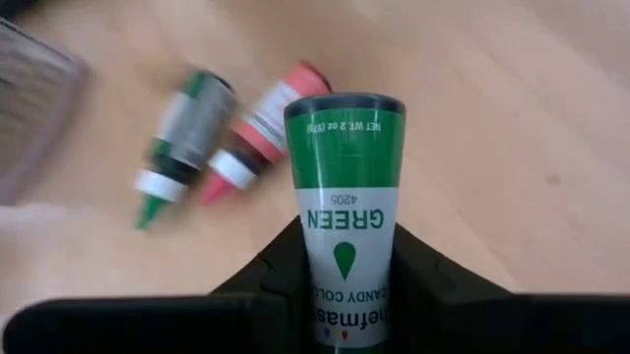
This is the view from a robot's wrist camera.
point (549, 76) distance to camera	0.217 meters
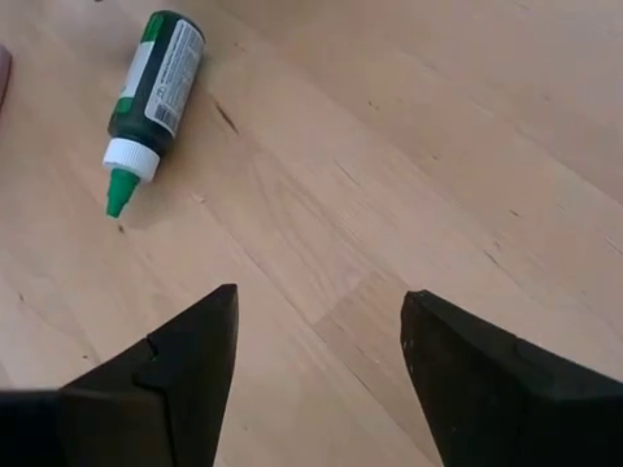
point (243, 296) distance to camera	0.213 meters
